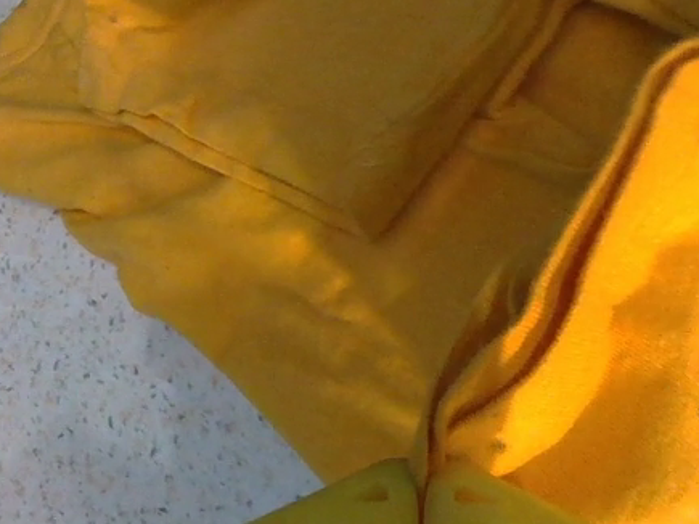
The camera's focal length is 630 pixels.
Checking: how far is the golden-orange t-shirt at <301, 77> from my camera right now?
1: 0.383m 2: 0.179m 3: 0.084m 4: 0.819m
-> 2
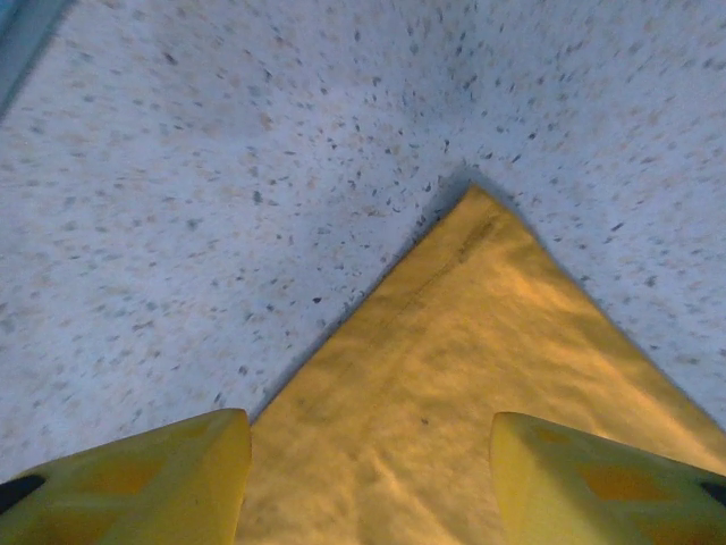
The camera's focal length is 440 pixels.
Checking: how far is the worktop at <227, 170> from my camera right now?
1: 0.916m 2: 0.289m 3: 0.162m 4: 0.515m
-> 3
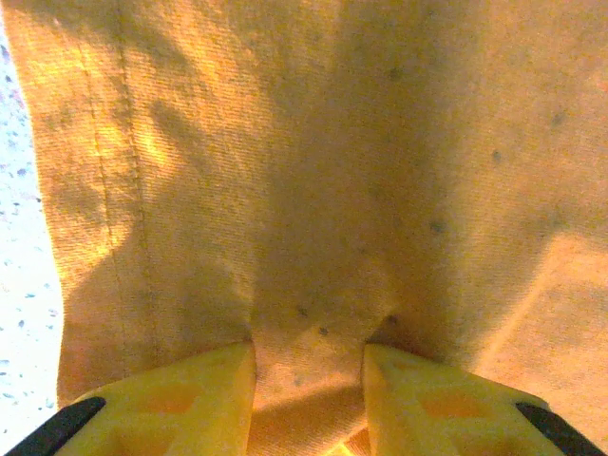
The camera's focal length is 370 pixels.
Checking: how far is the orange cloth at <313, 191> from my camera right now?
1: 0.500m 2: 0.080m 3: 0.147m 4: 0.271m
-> 2
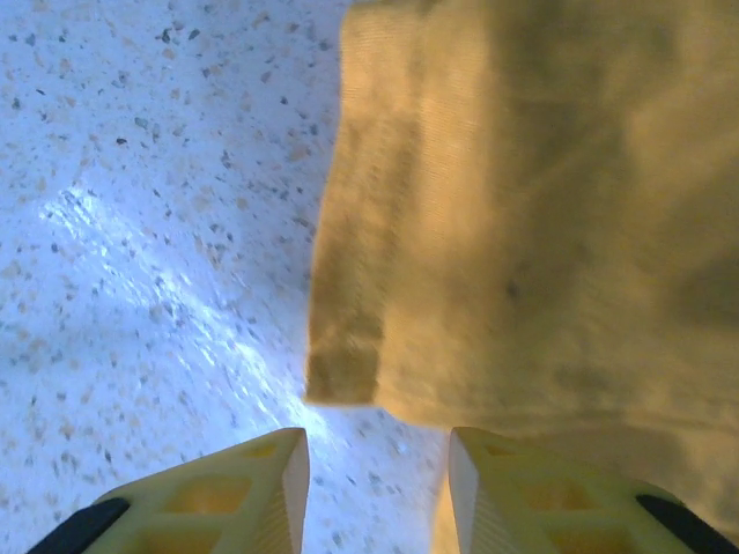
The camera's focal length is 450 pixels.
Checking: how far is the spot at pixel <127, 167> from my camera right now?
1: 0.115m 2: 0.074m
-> 1
